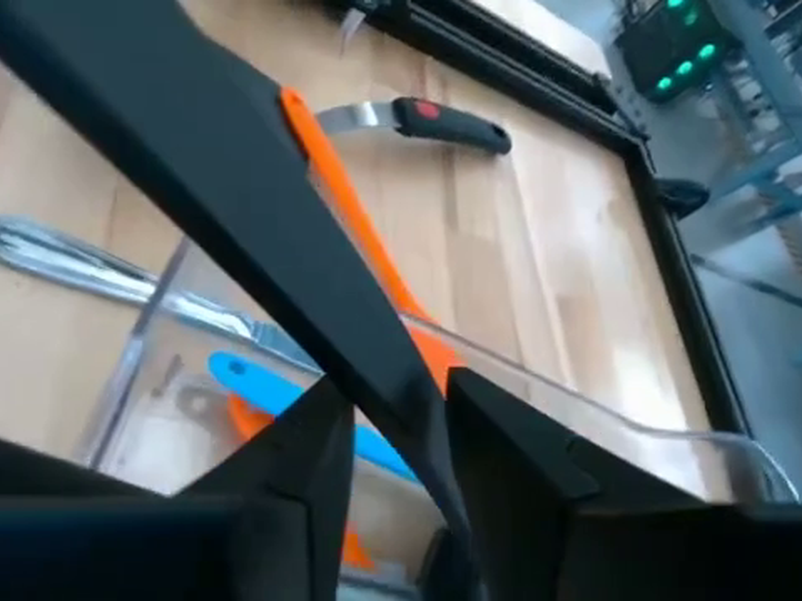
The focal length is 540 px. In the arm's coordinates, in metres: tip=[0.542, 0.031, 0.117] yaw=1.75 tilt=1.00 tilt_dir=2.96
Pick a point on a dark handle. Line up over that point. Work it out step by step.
Dark handle: pixel (241, 217)
Spot straight below the gripper: (407, 389)
Gap right in the picture ~ -0.046 m
Gap up in the picture ~ 0.000 m
Picture right, in the arm's axes = (cos(yaw), sin(yaw)) = (cos(1.75), sin(1.75)) = (-0.178, 0.984)
Picture up, in the arm's axes = (-sin(yaw), cos(yaw)) = (-0.984, -0.178)
Move = gap right * picture right + gap up * picture up = -0.046 * (-0.178, 0.984) + 0.000 * (-0.984, -0.178) = (0.008, -0.045) m
Goal = tip + move = (0.542, 0.031) + (0.008, -0.045) = (0.550, -0.014) m
Length of the move = sqrt(0.008**2 + (-0.045)**2) = 0.046 m
Lined up to begin with (within 0.02 m)? 0.046 >= 0.02, so no
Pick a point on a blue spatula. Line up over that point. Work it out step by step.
Blue spatula: pixel (274, 388)
Spot straight below the gripper: (407, 389)
Gap right in the picture ~ 0.011 m (as if seen from straight overhead; perspective puts the point's pixel left of the landing spot)
Gap up in the picture ~ 0.041 m
Picture right, in the arm's axes = (cos(yaw), sin(yaw)) = (cos(1.75), sin(1.75)) = (-0.178, 0.984)
Picture up, in the arm's axes = (-sin(yaw), cos(yaw)) = (-0.984, -0.178)
Move = gap right * picture right + gap up * picture up = 0.011 * (-0.178, 0.984) + 0.041 * (-0.984, -0.178) = (-0.042, 0.004) m
Goal = tip + move = (0.542, 0.031) + (-0.042, 0.004) = (0.500, 0.035) m
Length of the move = sqrt((-0.042)**2 + 0.004**2) = 0.042 m
Lined up to begin with (within 0.02 m)? 0.042 >= 0.02, so no
